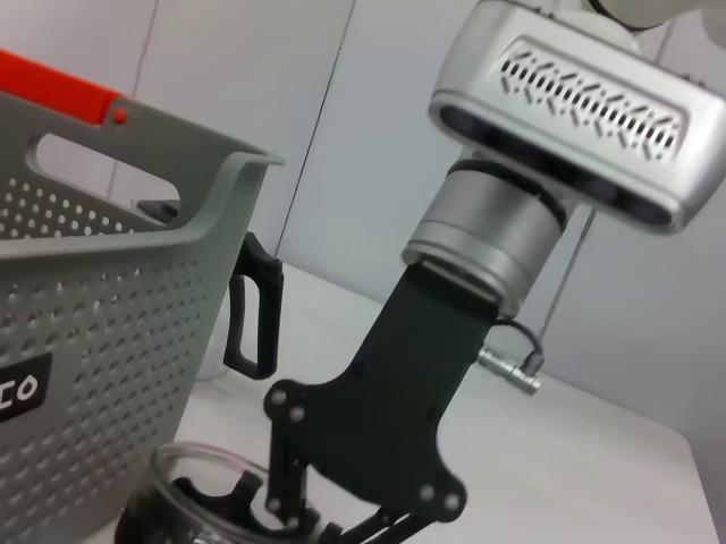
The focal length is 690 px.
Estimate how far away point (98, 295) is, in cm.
25.5
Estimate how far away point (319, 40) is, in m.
0.918
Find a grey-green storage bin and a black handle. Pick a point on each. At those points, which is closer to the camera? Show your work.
Grey-green storage bin: pixel (111, 294), depth ≈ 26.3 cm
Black handle: pixel (261, 266), depth ≈ 49.9 cm
Depths: 26.3 < 49.9
Closer: grey-green storage bin
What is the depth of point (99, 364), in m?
0.274
